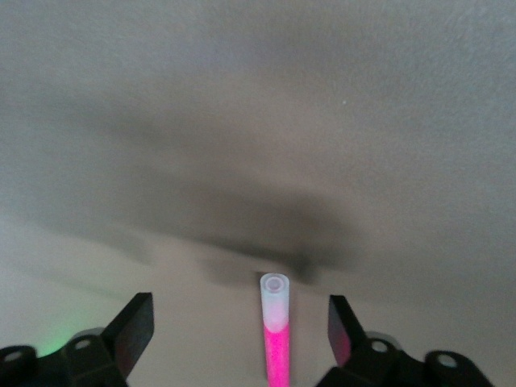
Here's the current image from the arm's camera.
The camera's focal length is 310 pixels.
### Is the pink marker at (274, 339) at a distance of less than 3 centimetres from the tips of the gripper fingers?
No

